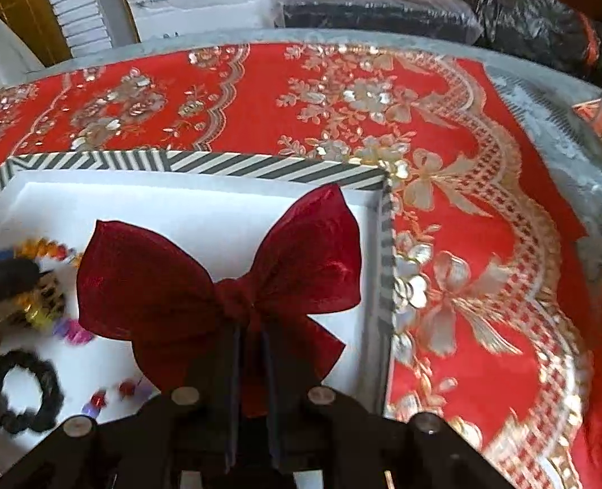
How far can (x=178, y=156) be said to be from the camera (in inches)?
8.45

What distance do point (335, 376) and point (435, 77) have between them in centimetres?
33.7

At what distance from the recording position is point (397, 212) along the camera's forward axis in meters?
0.231

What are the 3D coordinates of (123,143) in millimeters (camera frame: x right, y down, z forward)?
(-164, -96, 284)

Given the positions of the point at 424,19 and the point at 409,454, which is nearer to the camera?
the point at 409,454

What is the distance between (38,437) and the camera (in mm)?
134

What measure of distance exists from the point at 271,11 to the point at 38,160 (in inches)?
16.45

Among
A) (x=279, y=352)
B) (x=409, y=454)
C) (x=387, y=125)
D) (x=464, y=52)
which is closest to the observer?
(x=409, y=454)

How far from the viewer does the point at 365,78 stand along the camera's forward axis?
0.335 meters

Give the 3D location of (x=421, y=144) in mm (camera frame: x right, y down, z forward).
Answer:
(104, -83, 272)

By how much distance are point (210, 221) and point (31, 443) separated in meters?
0.189

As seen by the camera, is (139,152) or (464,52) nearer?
(139,152)

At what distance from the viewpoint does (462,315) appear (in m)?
0.187

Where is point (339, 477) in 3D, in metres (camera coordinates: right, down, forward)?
(0.009, 0.042, 0.053)

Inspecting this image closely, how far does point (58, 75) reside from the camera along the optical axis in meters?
0.383

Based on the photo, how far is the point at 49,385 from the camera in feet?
0.485

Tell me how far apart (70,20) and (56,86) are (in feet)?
2.385

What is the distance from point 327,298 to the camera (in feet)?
0.422

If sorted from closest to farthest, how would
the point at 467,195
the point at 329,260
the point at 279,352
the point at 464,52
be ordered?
the point at 279,352
the point at 329,260
the point at 467,195
the point at 464,52

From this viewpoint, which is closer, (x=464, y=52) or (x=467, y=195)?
(x=467, y=195)

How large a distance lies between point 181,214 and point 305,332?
14.2cm

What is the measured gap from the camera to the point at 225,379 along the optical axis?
0.079m

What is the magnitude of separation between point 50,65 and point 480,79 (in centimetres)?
124.1
